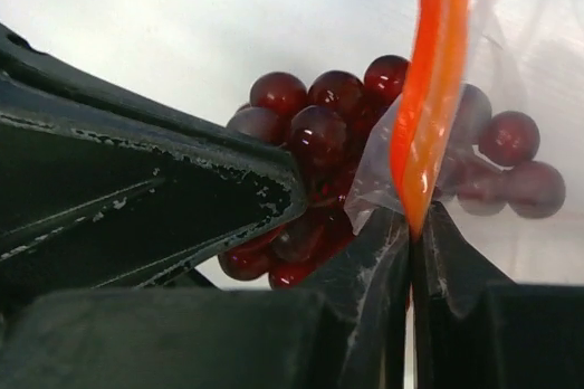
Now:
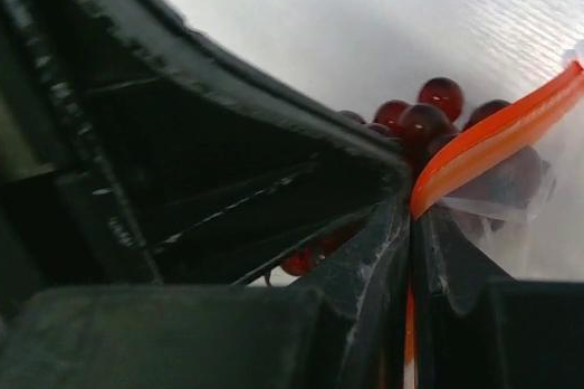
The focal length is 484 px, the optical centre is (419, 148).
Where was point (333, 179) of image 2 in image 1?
moved
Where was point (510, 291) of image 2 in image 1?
on the gripper
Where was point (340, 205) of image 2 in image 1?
moved
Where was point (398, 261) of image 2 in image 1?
on the gripper
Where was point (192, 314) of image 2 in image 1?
on the gripper
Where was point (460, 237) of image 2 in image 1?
on the gripper
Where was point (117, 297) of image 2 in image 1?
on the gripper
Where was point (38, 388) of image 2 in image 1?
on the gripper
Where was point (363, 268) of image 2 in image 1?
on the gripper
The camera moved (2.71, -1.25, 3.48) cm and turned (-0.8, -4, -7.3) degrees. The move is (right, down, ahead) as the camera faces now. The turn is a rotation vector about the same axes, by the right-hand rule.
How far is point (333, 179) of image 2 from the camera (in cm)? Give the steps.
Same point in image 1: it moved, so can't triangulate
Depth ≈ 14.5 cm
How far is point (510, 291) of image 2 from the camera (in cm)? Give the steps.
Same point in image 1: it moves with the camera, so can't triangulate
Depth ≈ 3.7 cm
